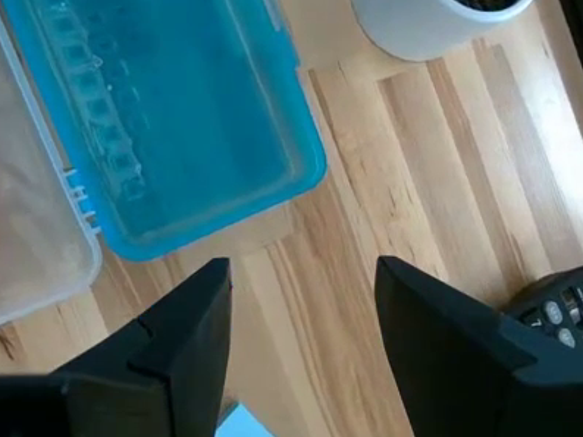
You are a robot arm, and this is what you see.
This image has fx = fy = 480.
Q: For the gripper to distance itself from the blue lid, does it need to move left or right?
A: Right.
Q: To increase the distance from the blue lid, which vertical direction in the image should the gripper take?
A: Down.
